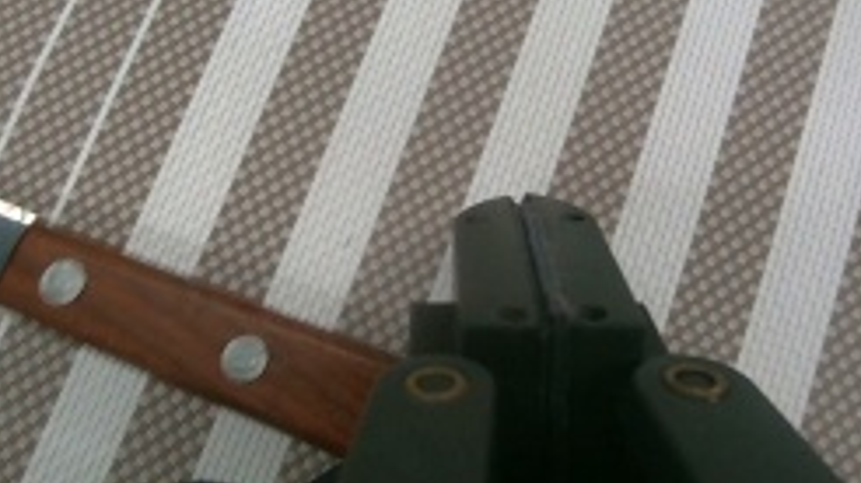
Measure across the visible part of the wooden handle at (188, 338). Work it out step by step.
Physical size ≈ 1.4 cm
Opposite edges: (169, 383), (210, 287)
Size in the image = √((210 - 169)² + (383 - 287)²) = 104 px
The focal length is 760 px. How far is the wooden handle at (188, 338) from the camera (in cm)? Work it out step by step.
Depth = focal length × physical size / size in the image = 760 × 1.4 / 104 = 10.2 cm
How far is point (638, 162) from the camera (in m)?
0.116
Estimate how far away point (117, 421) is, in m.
0.107
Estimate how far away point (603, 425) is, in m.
0.077
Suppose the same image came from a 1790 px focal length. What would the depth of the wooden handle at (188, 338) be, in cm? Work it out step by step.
Depth = focal length × physical size / size in the image = 1790 × 1.4 / 104 = 24.1 cm
